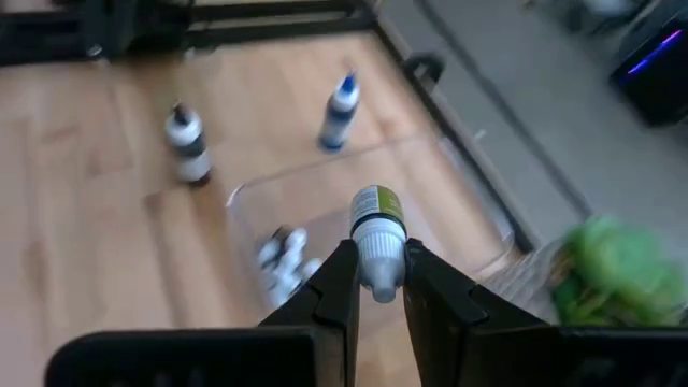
Input: Camera distance of the tiny food coloring bottle (inches)?
Output: 4.4 in.
